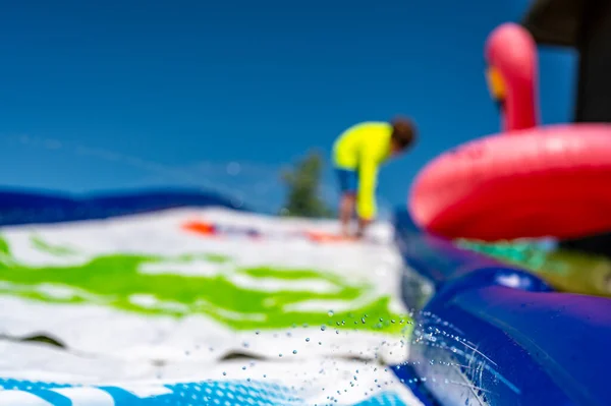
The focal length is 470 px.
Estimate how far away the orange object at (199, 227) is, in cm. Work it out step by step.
Opposite edges: (182, 224), (216, 231)
Physical size ≈ 18.2 cm
Size in pixels = √((216 - 182)² + (231 - 224)²) = 35 px
Distance from the camera = focal length × physical size / size in pixels = 470 × 18.2 / 35 = 244.4 cm
